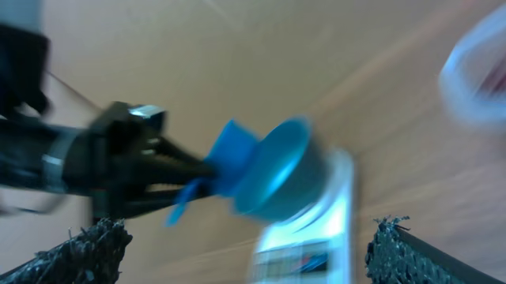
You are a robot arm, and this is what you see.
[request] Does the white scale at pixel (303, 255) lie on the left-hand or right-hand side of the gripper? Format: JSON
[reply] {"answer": "right"}
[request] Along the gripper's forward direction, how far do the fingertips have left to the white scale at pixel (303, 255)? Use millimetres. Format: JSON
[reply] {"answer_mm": 151}
